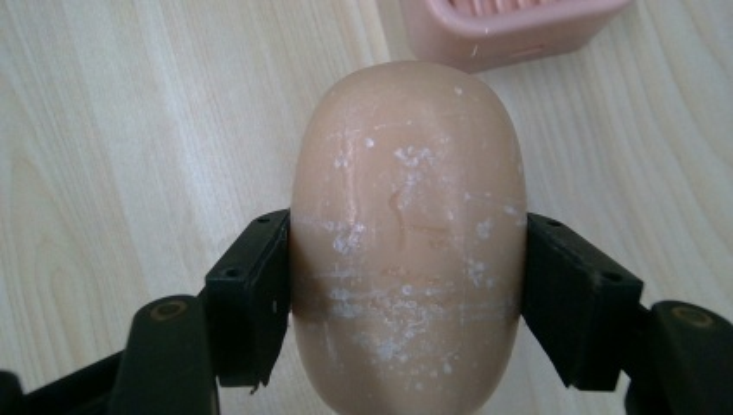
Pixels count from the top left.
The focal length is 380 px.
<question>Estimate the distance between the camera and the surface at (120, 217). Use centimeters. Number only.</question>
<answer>16.3</answer>
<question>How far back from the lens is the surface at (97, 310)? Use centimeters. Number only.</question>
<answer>16.2</answer>
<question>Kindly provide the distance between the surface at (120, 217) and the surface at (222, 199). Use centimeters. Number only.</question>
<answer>4.5</answer>
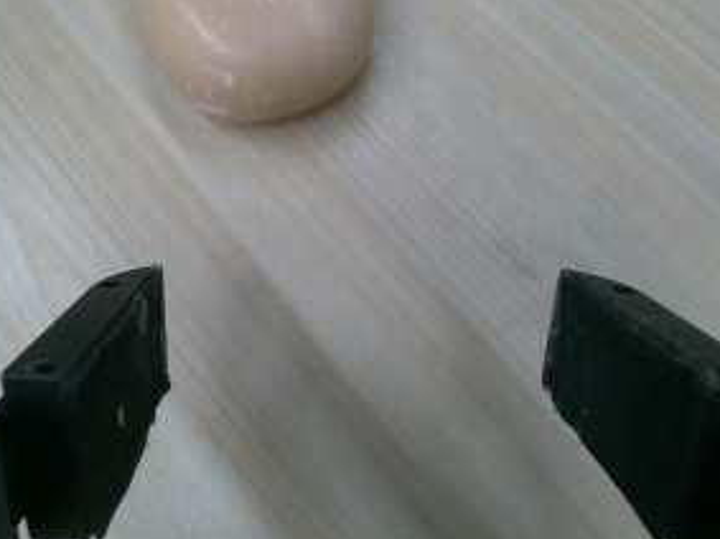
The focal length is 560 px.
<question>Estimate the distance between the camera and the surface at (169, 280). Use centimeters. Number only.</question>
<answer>12.9</answer>
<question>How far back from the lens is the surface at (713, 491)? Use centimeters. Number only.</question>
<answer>7.0</answer>
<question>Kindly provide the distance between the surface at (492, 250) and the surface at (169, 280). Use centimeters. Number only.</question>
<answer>7.6</answer>
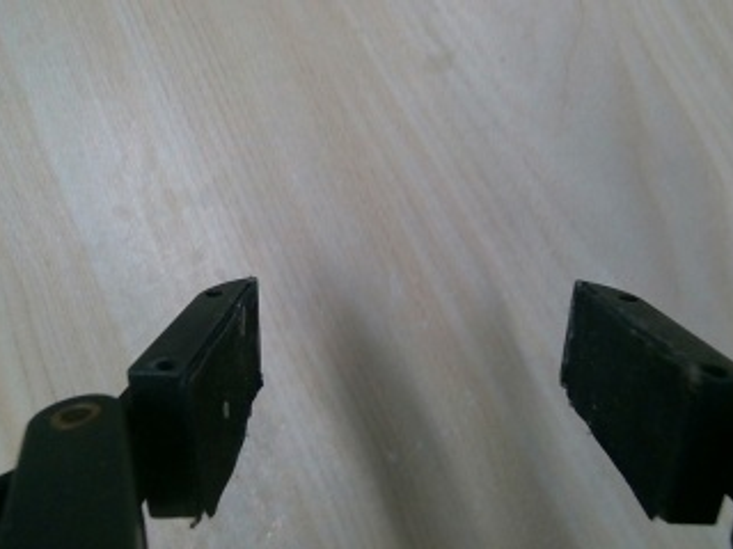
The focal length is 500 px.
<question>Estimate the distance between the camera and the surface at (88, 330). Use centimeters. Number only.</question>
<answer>13.3</answer>
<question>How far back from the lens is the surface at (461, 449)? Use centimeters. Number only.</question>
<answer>12.5</answer>
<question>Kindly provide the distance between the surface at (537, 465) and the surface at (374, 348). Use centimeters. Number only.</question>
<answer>4.9</answer>
